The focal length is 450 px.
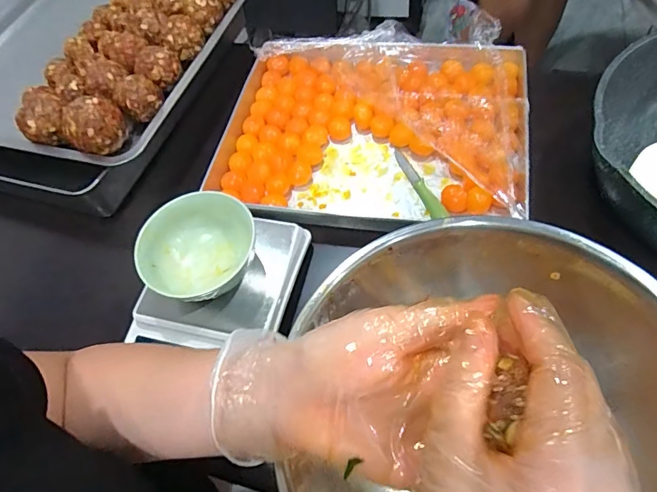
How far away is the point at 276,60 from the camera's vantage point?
0.651 m

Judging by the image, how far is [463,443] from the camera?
176mm

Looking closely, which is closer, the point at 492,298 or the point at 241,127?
the point at 492,298

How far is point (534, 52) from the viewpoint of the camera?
145.3 cm

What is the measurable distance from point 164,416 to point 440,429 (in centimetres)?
17.2

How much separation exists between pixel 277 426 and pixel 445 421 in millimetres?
87

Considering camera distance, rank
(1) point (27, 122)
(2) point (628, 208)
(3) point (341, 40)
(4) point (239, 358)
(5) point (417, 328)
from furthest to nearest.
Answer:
1. (3) point (341, 40)
2. (1) point (27, 122)
3. (2) point (628, 208)
4. (4) point (239, 358)
5. (5) point (417, 328)

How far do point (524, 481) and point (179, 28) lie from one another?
0.629 metres

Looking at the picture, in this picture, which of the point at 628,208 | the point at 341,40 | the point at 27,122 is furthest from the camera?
the point at 341,40

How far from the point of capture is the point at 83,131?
504mm

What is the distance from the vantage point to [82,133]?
1.657ft

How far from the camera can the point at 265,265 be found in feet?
1.505

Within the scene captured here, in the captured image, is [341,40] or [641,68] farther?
[341,40]

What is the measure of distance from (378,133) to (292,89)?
15.3cm

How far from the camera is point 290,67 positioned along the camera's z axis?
656 mm

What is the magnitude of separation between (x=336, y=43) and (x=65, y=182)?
0.401 meters

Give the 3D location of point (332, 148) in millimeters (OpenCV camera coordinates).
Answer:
(6, -129, 590)

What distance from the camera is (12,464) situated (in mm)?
217

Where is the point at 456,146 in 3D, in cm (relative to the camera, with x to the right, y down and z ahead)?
(15.4, -11.9, 53.2)

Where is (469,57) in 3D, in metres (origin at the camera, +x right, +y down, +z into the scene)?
(0.192, -0.257, 0.602)

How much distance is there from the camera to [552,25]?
1.390m

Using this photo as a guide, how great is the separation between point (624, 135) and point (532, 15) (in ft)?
3.334

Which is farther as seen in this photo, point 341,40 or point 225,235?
point 341,40
